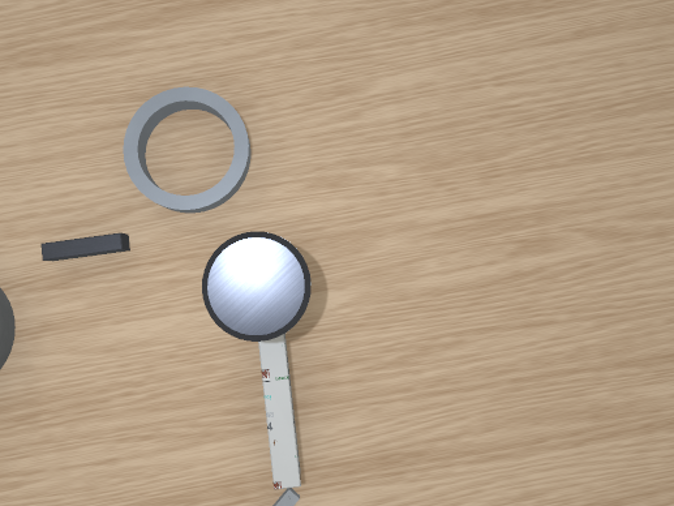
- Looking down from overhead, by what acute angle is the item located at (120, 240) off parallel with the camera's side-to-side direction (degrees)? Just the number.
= 8
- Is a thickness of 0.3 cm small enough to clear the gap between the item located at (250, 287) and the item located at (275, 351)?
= Yes
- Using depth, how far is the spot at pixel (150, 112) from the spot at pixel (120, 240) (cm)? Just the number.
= 10.3
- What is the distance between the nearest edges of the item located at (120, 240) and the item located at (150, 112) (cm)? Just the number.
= 3.4
